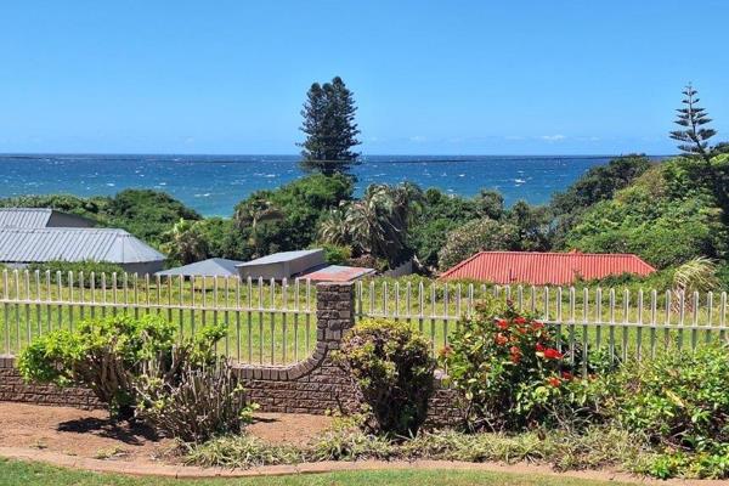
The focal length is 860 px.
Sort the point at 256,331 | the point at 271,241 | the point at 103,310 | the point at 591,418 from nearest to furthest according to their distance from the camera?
the point at 591,418, the point at 103,310, the point at 256,331, the point at 271,241

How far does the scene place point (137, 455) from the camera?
6973 millimetres

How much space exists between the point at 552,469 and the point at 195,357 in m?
3.25

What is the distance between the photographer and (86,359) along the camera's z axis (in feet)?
25.2

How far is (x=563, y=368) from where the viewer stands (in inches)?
299

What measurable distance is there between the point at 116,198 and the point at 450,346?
226 feet

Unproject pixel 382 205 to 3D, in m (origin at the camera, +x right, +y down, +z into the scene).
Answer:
(1.07, -2.25, 52.25)

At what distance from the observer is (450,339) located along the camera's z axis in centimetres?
744

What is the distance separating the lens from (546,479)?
19.5 feet

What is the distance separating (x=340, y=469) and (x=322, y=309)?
2065mm

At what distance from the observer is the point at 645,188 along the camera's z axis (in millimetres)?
60531

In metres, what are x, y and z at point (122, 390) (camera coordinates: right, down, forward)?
(-2.17, 1.32, 7.71)

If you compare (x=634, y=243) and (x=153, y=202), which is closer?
(x=634, y=243)

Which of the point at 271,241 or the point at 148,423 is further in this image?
the point at 271,241

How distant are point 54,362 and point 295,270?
28563mm

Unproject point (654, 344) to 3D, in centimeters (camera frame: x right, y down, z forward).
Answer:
(256, 90, 759)

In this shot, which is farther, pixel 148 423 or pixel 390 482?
pixel 148 423

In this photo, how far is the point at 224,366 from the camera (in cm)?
750

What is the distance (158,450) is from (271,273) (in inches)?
1096

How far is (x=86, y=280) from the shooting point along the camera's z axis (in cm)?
1150

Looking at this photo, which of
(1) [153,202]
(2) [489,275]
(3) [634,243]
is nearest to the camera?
(2) [489,275]

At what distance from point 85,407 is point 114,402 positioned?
107 cm

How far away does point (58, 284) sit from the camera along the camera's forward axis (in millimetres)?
8688
